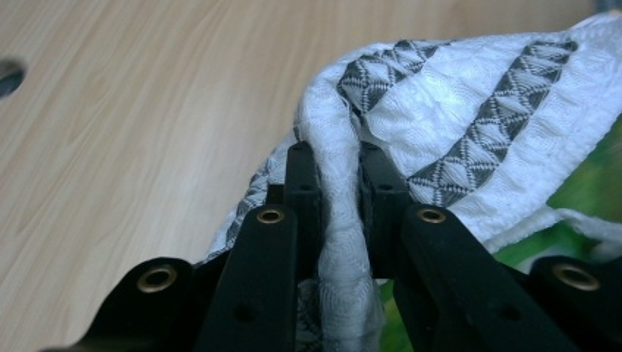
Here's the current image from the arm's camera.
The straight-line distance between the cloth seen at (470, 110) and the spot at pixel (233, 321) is 4.3 in.
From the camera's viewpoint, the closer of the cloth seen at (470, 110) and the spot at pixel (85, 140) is the cloth seen at (470, 110).
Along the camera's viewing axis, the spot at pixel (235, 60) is 11.0 in out.
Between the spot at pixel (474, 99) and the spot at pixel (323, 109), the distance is 2.3 in.
